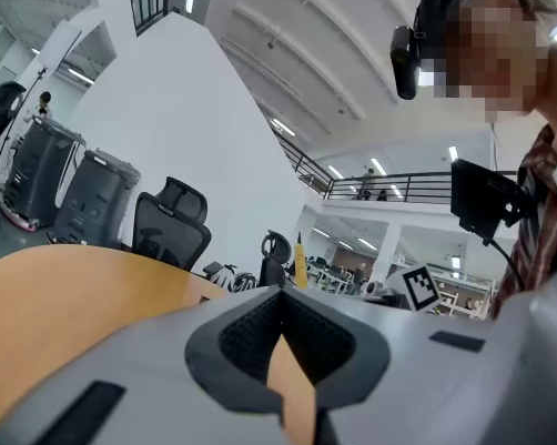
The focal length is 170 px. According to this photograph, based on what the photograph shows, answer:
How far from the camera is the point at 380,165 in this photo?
514.5cm

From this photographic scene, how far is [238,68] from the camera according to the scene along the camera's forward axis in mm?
4252

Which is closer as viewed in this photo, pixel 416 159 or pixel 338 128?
pixel 416 159

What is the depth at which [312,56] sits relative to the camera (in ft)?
11.224

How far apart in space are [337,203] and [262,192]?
2.890 meters

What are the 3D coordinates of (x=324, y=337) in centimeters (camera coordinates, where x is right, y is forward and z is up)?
(2.2, 7.3, -5.7)

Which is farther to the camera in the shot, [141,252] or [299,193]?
[299,193]

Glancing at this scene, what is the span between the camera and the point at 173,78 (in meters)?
1.641

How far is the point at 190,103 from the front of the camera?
1.844 m

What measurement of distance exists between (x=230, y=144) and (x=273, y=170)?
807 mm

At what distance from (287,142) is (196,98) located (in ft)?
9.761

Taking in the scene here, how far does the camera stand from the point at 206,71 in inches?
73.07

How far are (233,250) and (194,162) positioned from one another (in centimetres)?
138.4

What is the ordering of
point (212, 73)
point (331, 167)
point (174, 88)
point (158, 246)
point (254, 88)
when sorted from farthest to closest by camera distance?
point (331, 167), point (254, 88), point (212, 73), point (174, 88), point (158, 246)

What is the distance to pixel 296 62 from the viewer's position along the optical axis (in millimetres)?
3698

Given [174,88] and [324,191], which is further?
[324,191]

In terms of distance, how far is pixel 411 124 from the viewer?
11.375 feet

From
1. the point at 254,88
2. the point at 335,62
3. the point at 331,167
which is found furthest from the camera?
the point at 331,167

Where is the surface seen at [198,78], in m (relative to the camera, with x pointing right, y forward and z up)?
(-1.226, 1.816, 2.124)

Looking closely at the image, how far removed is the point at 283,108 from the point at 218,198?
5290 millimetres

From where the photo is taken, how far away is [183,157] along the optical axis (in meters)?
1.942

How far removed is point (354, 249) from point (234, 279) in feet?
14.226

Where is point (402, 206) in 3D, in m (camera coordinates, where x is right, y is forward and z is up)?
(2.785, 3.259, 0.288)
